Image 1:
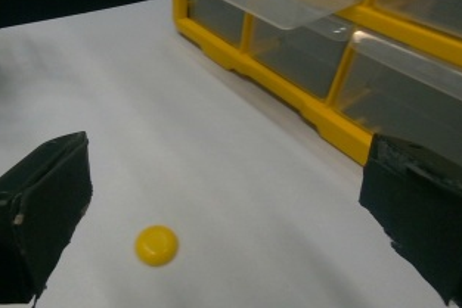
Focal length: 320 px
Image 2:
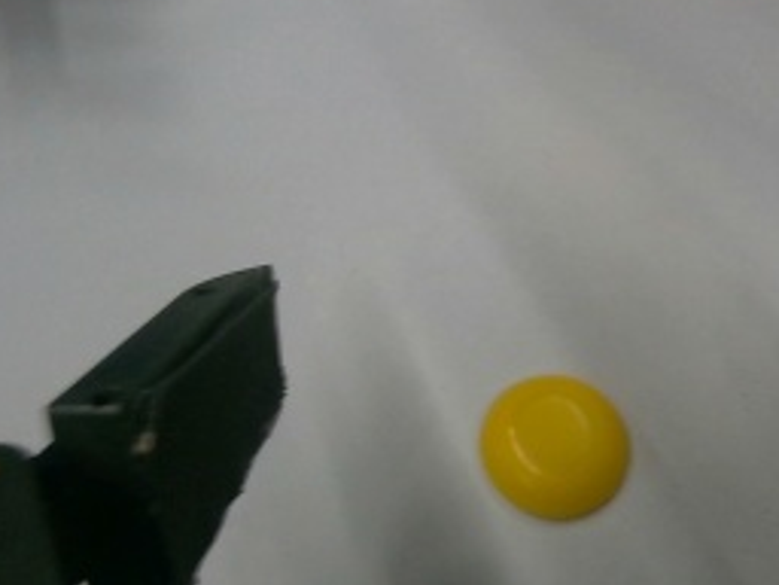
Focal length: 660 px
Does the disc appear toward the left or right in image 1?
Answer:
Left.
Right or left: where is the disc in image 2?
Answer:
Right.
